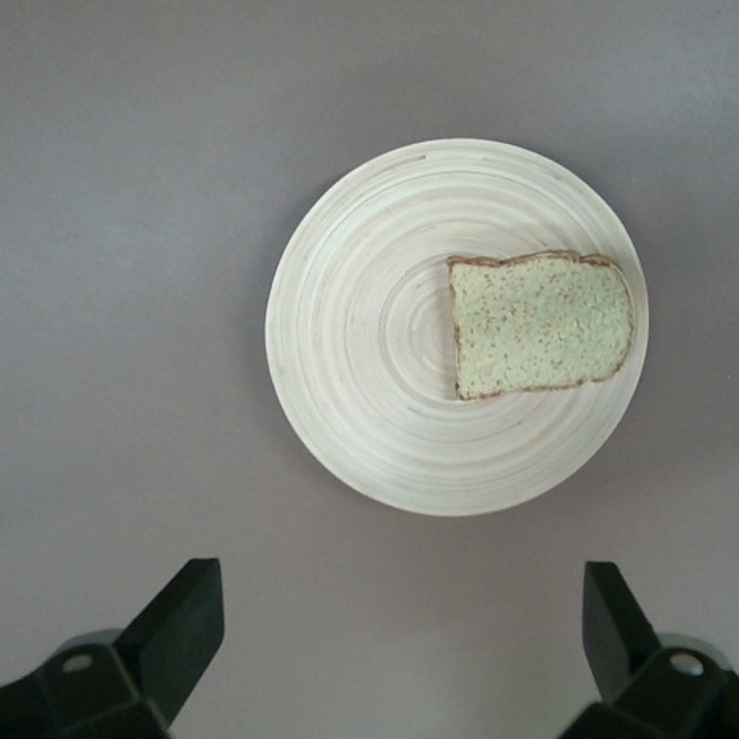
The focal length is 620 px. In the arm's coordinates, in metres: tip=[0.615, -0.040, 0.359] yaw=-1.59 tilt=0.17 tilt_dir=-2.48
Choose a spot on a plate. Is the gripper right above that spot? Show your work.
Plate: at (375, 344)
Going straight down, the gripper lands at: (383, 350)
Error right in the image ≈ -0.007 m
Error up in the image ≈ 0.006 m
Image right, in the arm's axes = (cos(yaw), sin(yaw)) = (cos(-1.59), sin(-1.59)) = (-0.019, -1.000)
Image up, in the arm's axes = (-sin(yaw), cos(yaw)) = (1.000, -0.019)
Move = error right × image right + error up × image up = -0.007 × (-0.019, -1.000) + 0.006 × (1.000, -0.019) = (0.006, 0.007) m
Goal = tip + move = (0.615, -0.040) + (0.006, 0.007) = (0.621, -0.033) m
Distance to move = √(0.006² + 0.007²) = 0.009 m
Lined up (within 0.02 m)? 0.009 < 0.02, so yes
